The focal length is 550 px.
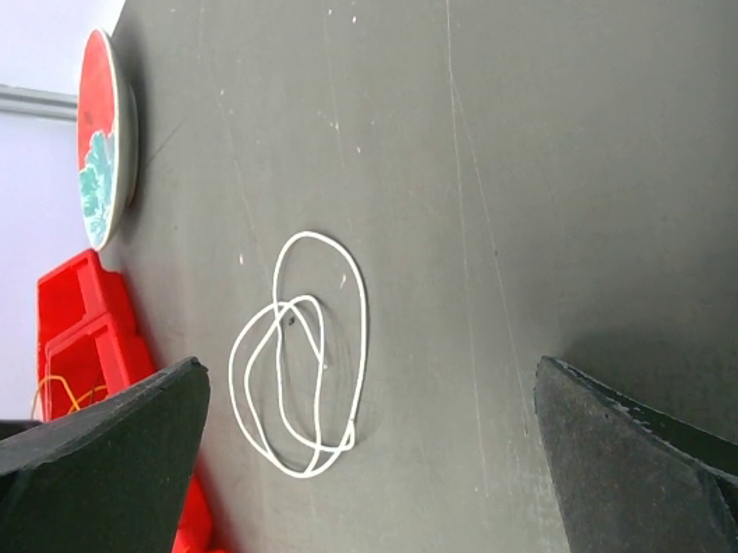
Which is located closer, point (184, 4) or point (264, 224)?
point (264, 224)

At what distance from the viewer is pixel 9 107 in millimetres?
779

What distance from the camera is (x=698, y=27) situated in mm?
116

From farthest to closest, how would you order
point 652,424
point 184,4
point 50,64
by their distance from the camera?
1. point 50,64
2. point 184,4
3. point 652,424

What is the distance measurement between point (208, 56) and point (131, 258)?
275mm

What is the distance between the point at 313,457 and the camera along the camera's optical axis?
262mm

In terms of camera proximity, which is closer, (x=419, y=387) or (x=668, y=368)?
(x=668, y=368)

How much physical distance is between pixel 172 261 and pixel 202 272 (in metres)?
0.079

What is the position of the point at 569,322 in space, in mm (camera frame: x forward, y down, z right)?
(144, 12, 54)

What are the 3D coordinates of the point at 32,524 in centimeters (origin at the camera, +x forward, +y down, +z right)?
(7.3, 3.4, -4.5)

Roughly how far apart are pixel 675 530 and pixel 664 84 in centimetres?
9.5

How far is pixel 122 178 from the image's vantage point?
490 mm

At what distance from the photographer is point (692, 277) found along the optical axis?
0.386 ft

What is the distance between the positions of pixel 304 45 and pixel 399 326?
0.472 ft

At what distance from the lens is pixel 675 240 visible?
12.1cm

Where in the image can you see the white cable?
[299,361]

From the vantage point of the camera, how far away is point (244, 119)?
319 millimetres

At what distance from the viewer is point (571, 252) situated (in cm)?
14.3
